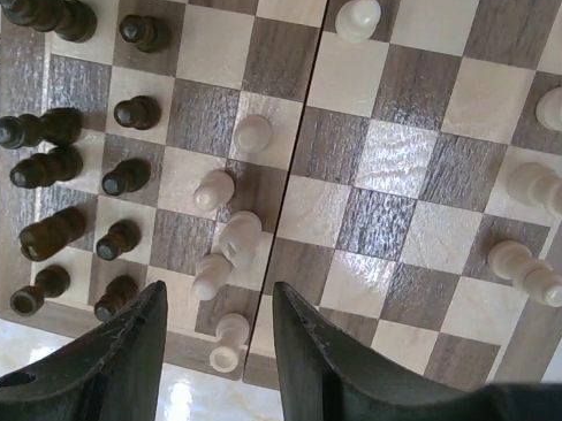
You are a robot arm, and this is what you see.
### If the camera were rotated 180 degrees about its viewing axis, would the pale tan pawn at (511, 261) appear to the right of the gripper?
no

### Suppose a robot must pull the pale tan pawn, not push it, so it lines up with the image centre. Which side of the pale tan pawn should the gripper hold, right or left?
left

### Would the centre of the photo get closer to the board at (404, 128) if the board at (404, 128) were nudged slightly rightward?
no

